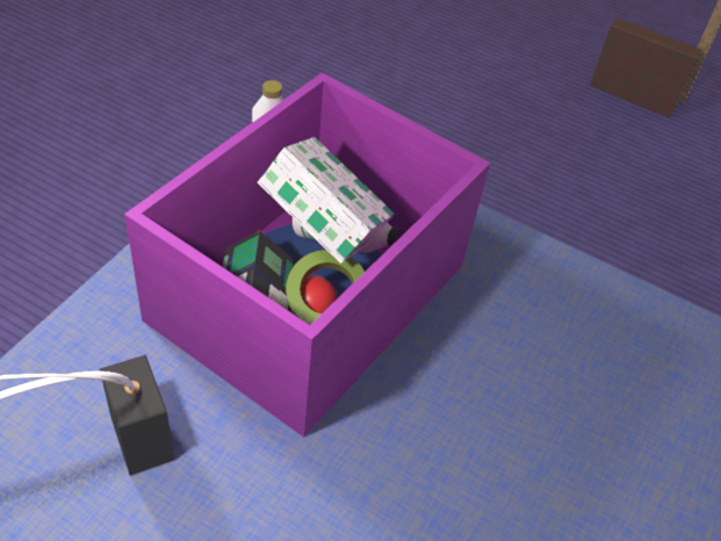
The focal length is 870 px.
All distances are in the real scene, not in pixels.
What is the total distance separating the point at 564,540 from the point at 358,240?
46.3 cm

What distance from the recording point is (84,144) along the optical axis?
264.2 cm

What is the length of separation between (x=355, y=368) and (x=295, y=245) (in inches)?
10.32

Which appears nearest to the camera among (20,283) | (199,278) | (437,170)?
(199,278)

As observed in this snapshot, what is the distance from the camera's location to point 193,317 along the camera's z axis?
114.8 centimetres

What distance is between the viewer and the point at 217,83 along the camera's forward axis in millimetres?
2895

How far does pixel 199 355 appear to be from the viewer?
3.966ft

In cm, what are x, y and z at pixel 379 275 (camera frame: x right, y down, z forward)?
(2.3, 0.6, 107.3)

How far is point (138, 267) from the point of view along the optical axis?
116.0 centimetres

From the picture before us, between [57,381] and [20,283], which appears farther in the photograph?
[20,283]

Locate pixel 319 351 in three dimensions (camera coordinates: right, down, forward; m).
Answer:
(-0.048, 0.096, 1.036)

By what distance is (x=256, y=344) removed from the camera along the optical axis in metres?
1.084

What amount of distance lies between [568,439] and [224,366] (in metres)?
0.479

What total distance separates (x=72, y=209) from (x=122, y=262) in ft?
4.048

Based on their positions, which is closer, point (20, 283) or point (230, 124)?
point (20, 283)

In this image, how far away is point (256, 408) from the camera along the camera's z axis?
1.181 metres

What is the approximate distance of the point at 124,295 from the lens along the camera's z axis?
4.220 ft
